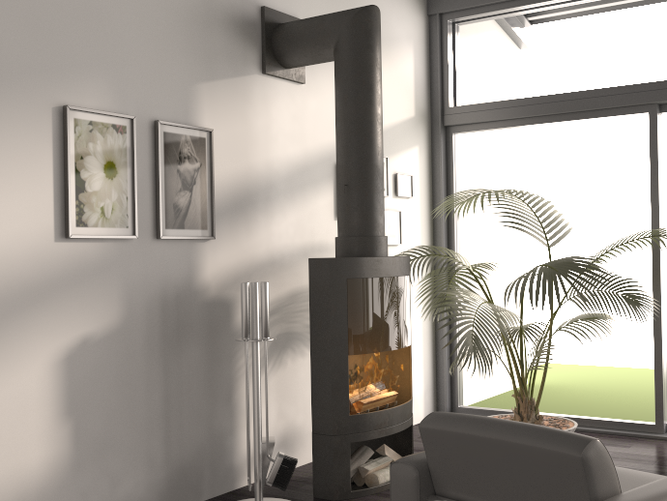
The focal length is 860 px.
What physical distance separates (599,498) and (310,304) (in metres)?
2.21

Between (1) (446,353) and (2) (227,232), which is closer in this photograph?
(2) (227,232)

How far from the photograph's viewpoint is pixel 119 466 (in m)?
3.97

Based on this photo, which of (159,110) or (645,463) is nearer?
(159,110)

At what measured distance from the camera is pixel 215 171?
454 cm

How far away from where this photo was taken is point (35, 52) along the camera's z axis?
3639 mm

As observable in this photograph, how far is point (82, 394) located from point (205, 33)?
76.9 inches

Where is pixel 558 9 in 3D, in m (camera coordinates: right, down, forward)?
(2.06, -2.21, 7.80)

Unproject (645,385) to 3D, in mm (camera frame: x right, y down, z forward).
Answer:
(2866, 1240, 7822)

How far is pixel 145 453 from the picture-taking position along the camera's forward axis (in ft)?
13.5

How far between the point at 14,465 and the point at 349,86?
2.50 meters

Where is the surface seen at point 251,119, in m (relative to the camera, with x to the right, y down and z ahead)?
(-0.46, -0.73, 4.80)

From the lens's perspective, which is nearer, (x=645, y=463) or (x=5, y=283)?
(x=5, y=283)

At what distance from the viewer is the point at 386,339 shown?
14.9 ft

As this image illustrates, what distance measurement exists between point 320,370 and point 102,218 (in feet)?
4.38

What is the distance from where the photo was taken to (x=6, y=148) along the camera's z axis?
3.52m

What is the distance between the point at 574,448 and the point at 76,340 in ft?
7.45

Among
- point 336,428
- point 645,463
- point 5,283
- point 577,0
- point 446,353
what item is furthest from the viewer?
point 446,353

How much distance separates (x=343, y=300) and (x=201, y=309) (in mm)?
737

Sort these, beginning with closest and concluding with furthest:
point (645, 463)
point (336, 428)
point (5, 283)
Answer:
point (5, 283), point (336, 428), point (645, 463)

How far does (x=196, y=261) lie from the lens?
14.5 ft

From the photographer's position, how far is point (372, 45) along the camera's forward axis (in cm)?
464

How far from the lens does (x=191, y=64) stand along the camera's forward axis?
4.41 metres
